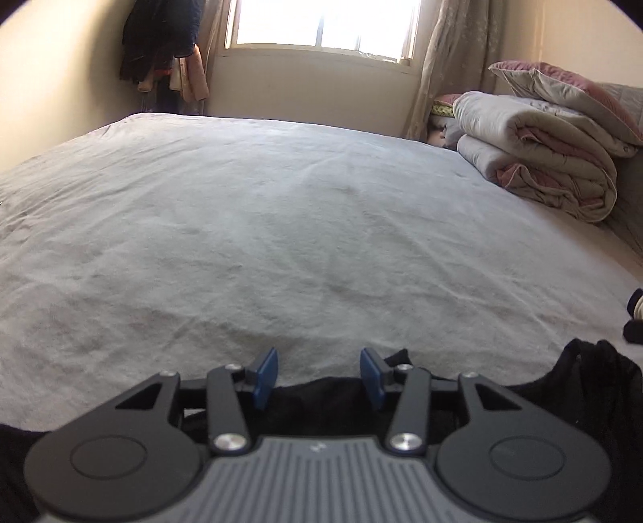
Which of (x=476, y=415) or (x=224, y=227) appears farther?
(x=224, y=227)

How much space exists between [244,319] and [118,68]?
7.775 feet

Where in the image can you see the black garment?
[594,378]

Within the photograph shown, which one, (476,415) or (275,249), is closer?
(476,415)

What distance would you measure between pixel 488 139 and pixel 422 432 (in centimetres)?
97.0

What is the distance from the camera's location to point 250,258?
0.25m

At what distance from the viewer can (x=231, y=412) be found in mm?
73

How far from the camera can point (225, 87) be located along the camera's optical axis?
1.87m

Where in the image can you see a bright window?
(321, 24)

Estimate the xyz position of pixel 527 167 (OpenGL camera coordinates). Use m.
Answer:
(0.599, 0.329, -0.653)

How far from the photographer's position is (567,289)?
286mm

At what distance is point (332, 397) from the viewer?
13.7 centimetres

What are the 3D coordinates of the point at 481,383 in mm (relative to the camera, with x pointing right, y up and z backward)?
(55, -33, -85)

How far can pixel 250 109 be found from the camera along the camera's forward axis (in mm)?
1974

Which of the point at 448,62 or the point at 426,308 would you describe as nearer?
the point at 426,308

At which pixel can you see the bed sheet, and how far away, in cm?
[281, 209], 33.5 cm

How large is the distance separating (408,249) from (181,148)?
0.56 m

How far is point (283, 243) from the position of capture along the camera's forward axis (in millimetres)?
273

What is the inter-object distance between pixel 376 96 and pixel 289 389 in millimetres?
2298

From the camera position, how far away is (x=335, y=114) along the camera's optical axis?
1.98 m
